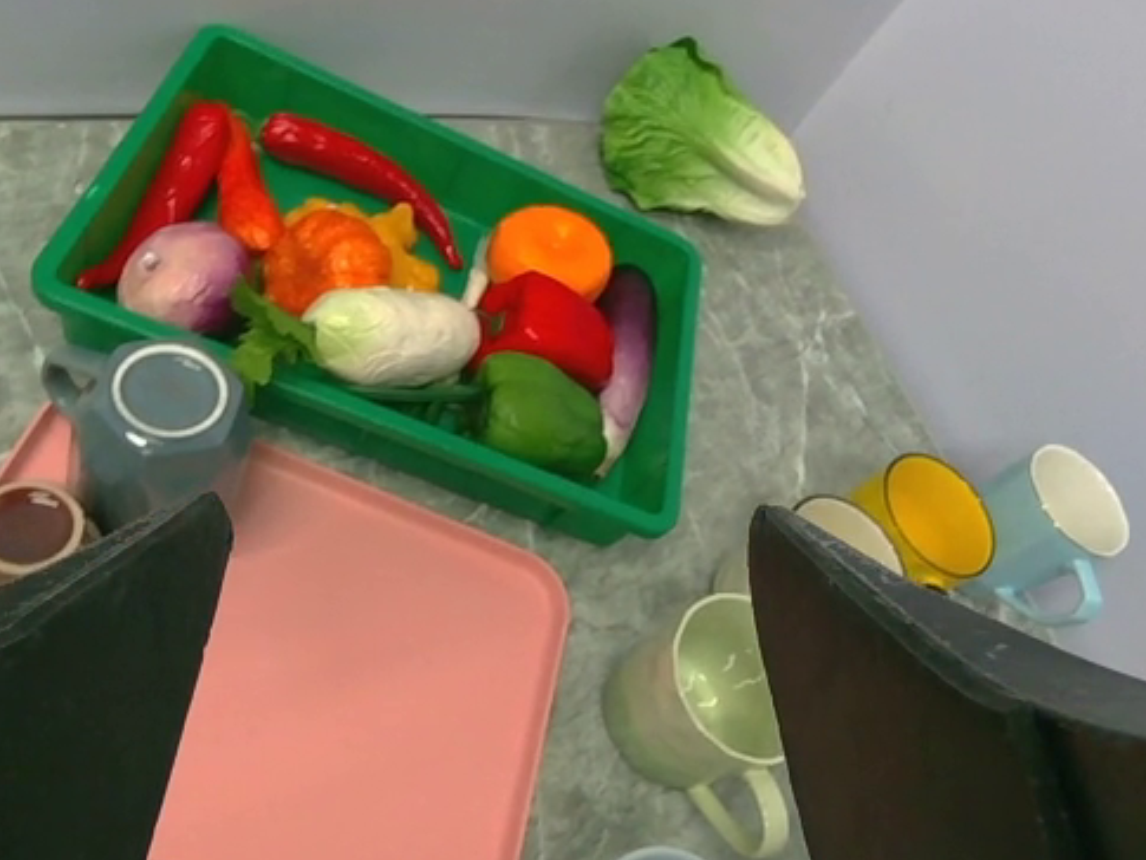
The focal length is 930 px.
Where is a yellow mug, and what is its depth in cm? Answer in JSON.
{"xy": [922, 520], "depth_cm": 59.2}
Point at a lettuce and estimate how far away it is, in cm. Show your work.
Pixel: (702, 135)
Edges: (620, 79), (761, 225)
Size in pixels = sqrt((761 - 620)^2 + (225 - 79)^2) = 203 px
Real size ≈ 16.4 cm
Distance = focal length * real size / size in pixels = 930 * 16.4 / 203 = 75.1 cm
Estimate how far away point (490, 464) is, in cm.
50.5
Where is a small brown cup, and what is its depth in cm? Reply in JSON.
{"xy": [24, 530], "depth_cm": 37.0}
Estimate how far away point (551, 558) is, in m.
0.56
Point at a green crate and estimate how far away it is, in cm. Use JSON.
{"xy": [478, 152], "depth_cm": 63.2}
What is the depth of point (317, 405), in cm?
48.6
